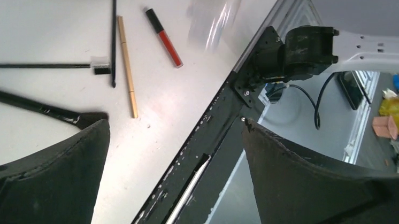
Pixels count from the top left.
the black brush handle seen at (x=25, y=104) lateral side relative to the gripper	left
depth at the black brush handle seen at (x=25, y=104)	27 cm
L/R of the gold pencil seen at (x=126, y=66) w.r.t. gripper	left
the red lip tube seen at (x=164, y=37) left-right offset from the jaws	2 cm to the left
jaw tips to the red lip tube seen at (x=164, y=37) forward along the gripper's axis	23 cm
